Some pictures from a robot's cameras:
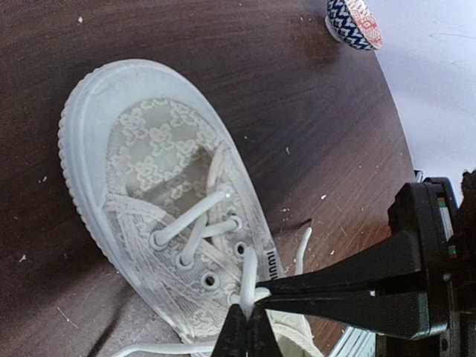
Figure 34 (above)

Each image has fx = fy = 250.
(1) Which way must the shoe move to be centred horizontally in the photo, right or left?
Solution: Right
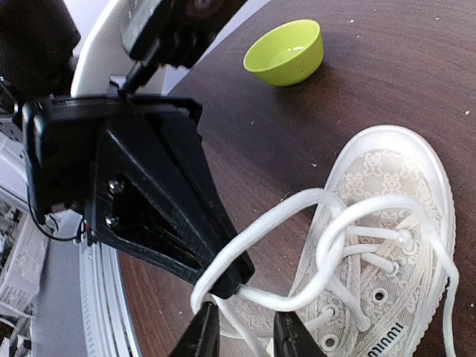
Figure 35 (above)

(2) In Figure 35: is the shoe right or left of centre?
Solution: Right
